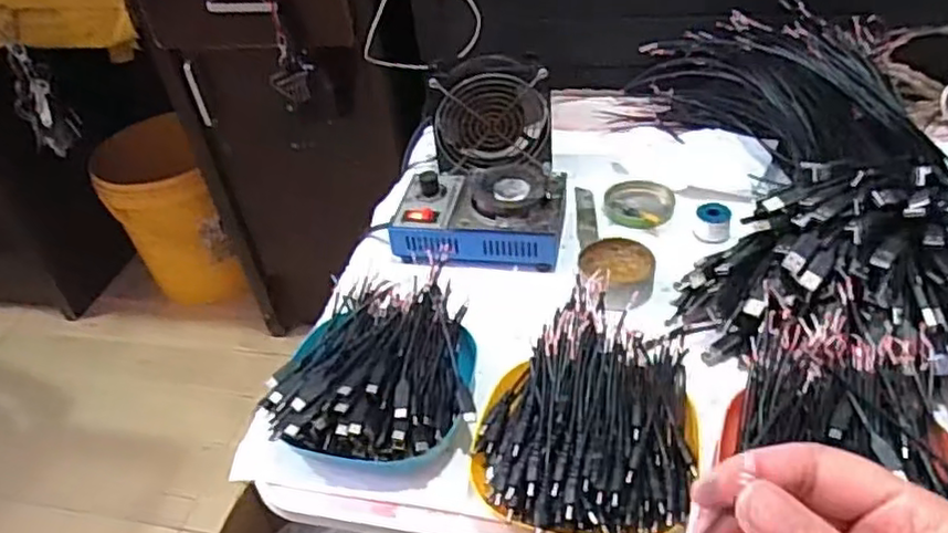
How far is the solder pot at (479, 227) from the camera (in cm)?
66.6
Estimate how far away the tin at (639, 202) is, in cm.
70.6
